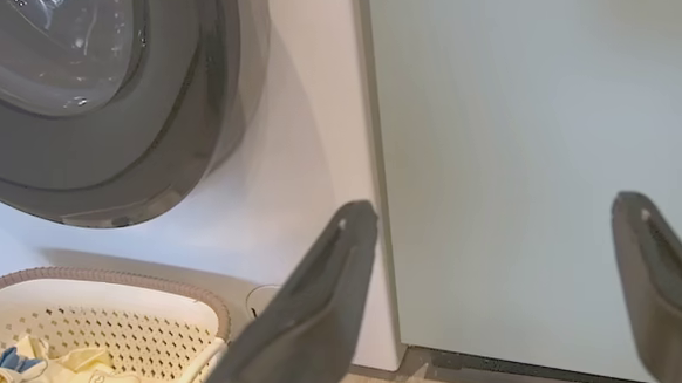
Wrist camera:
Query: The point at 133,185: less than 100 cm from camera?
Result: yep
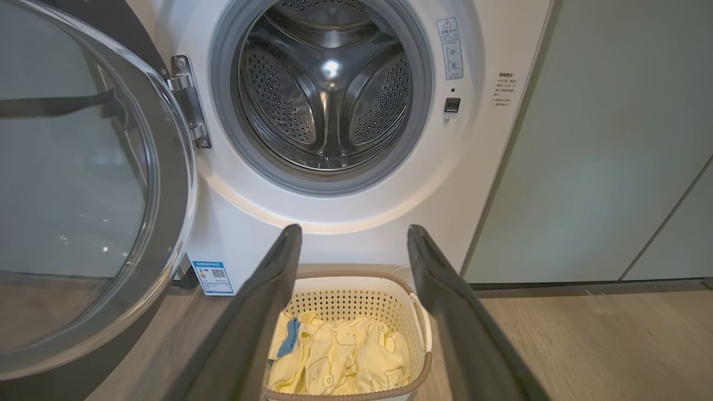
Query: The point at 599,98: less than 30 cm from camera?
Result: nope
